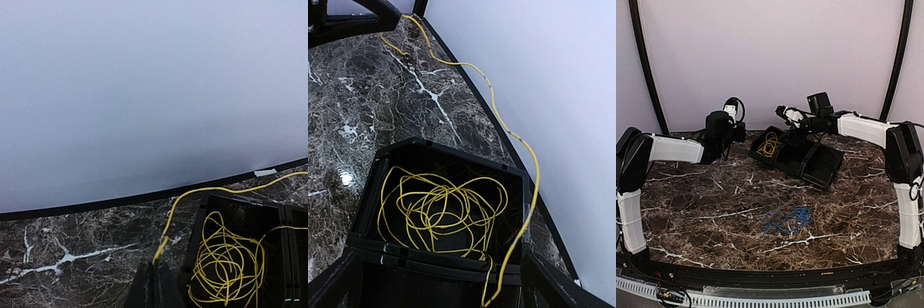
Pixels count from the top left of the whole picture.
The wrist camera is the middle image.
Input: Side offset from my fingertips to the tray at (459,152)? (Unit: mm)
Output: Right 19 mm.
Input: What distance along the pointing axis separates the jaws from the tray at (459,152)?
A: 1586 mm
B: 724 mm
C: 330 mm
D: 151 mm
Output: D
